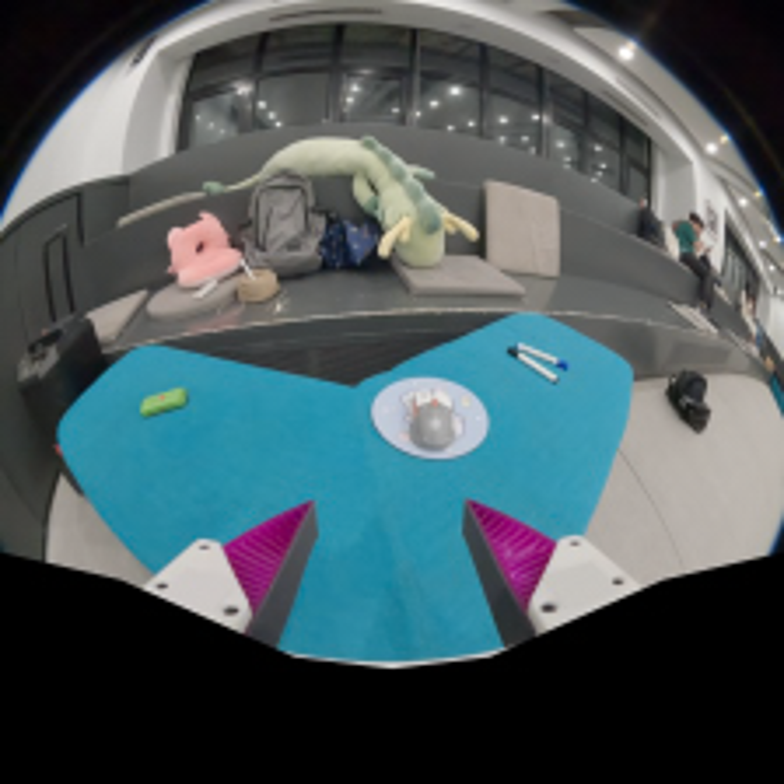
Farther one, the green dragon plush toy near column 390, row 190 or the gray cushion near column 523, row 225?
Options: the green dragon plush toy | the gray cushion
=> the gray cushion
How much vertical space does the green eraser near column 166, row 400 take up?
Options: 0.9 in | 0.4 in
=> 0.9 in
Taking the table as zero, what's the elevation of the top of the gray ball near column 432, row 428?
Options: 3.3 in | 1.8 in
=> 1.8 in
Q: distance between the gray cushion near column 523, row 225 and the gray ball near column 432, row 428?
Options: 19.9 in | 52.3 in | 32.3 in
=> 52.3 in
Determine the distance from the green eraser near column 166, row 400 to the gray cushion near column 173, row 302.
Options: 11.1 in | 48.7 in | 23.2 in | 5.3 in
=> 23.2 in
